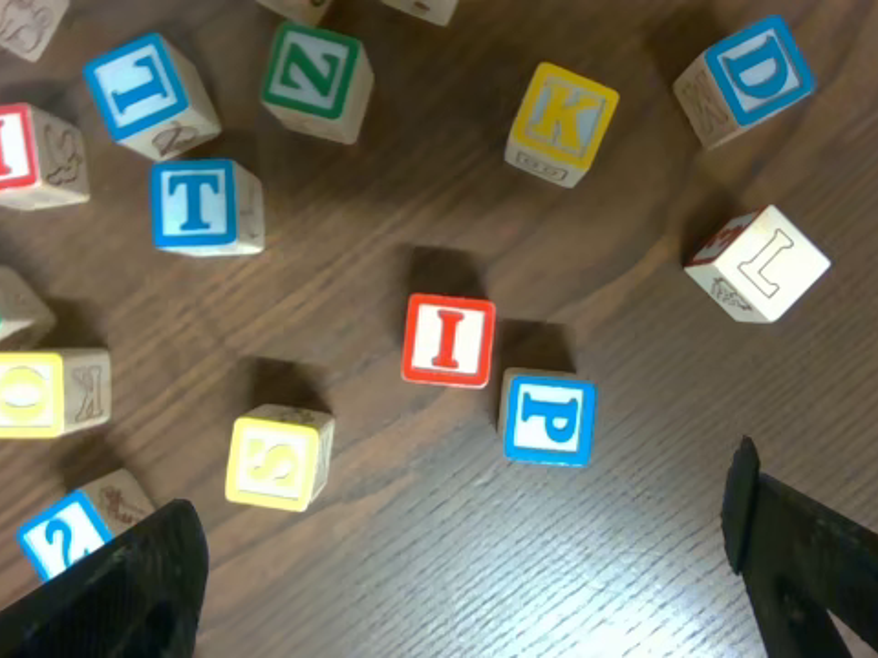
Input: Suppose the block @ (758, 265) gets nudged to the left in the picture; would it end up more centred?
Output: yes
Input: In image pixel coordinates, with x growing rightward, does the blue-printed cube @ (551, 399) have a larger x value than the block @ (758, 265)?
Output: no
